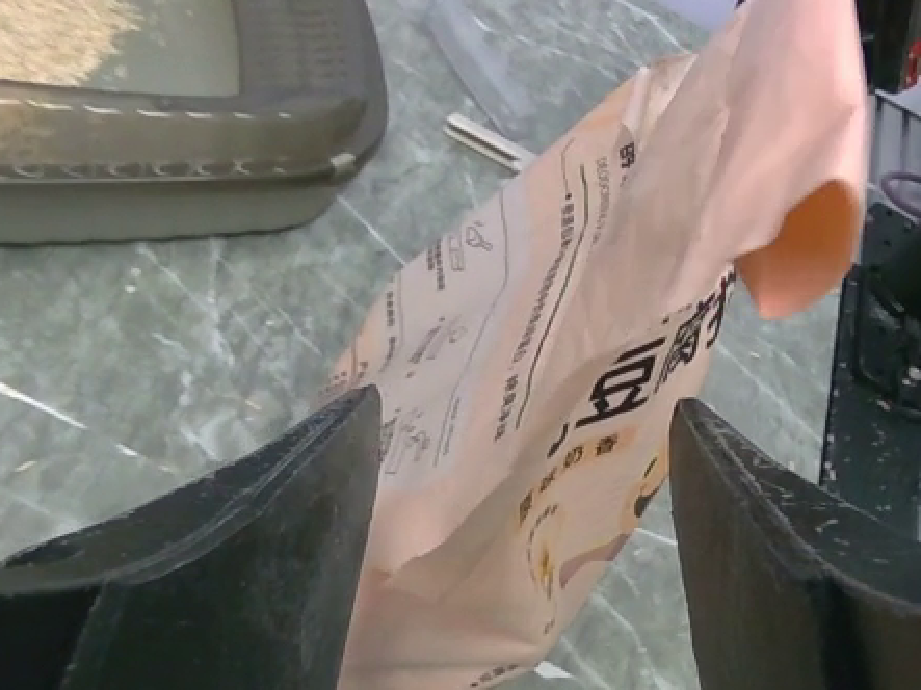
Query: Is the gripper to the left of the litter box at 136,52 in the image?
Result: No.
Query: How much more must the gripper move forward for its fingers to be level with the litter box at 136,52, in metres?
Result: 0.330
